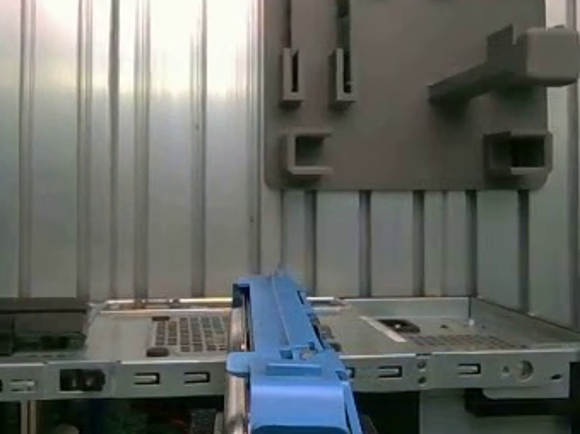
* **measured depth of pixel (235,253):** 47.8 centimeters.
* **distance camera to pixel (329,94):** 47.3 centimeters.
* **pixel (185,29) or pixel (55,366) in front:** Pixel (55,366).
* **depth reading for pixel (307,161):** 45.9 centimeters.
